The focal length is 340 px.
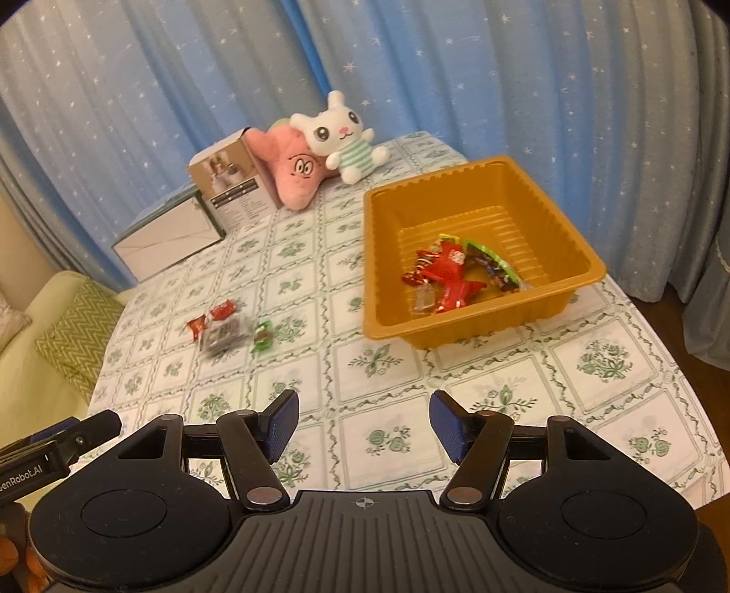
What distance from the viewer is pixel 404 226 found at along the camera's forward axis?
1.544ft

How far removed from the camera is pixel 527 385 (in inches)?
10.31

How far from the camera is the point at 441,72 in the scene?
676 millimetres

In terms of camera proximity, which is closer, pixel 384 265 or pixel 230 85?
pixel 384 265

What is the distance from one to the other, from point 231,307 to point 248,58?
0.660 meters

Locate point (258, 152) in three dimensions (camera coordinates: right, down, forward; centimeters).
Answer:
(-21.3, -32.9, 60.8)

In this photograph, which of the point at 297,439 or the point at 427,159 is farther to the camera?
the point at 427,159

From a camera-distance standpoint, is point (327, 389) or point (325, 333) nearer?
point (327, 389)

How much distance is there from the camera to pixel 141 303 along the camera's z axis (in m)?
0.639

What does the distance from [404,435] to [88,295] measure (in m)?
1.447

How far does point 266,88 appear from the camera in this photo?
0.709 meters

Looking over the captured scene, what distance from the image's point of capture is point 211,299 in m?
0.531

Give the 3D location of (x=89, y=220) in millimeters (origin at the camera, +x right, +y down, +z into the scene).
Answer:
(-1158, -406, 1057)

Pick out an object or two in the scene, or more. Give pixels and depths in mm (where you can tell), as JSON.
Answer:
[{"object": "clear dark packet", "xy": [224, 335]}, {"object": "orange tray", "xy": [379, 256], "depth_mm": 361}]

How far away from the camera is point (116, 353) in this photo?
0.543 m

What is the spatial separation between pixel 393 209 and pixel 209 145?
2.534 feet

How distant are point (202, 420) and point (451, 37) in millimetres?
918

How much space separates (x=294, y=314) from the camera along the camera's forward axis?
0.432 m
